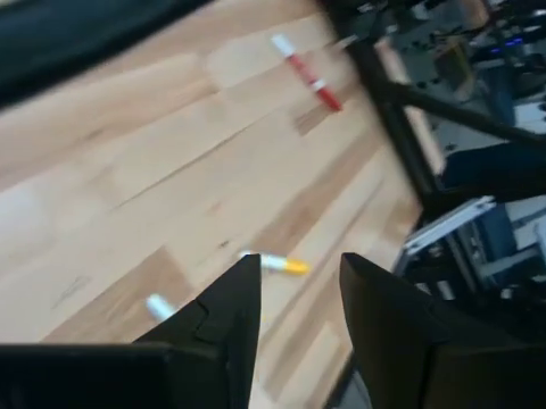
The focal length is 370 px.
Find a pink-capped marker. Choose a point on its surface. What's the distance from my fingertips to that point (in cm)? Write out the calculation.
Where the fingertips would meet: at (305, 272), depth ≈ 11.0 cm
Pink-capped marker: at (315, 83), depth ≈ 48.8 cm
Ahead = object depth - fingertip depth = 48.8 - 11.0 = 37.8 cm
Right of the fingertips ≈ 4.9 cm
Down from the fingertips ≈ -18.4 cm
Total distance = √(ahead² + right² + down²) = √(37.8² + 4.9² + (-18.4)²) = 42.3 cm
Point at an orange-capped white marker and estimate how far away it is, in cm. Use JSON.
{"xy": [292, 266], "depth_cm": 37.0}
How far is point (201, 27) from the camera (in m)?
0.368
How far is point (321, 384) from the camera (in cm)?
37.3
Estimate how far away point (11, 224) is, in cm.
22.1
